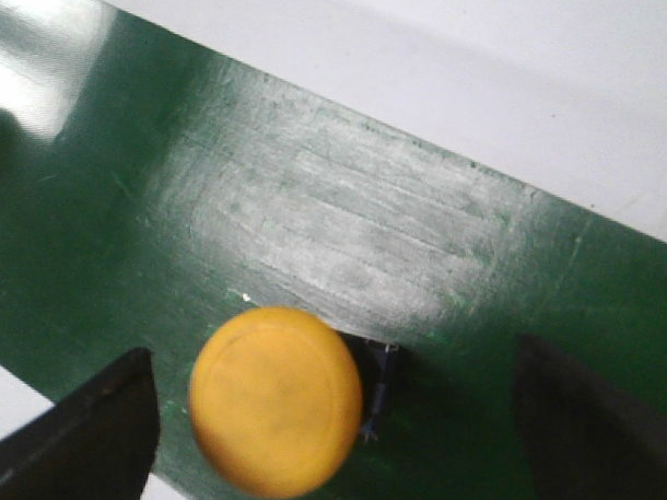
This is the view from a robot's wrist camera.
**Give me the direct distance from the spot at pixel (32, 274) to the spot at pixel (657, 420). I need it in cm. No need to be exact. Leave out the unit.**
22

**From the camera, how far is the spot at pixel (319, 176), in cm? No need to be exact. Leave out the unit.**
20

**At what distance from the camera does the spot at pixel (233, 353) appear, in cm? No need to be exact. Leave out the unit.**
11

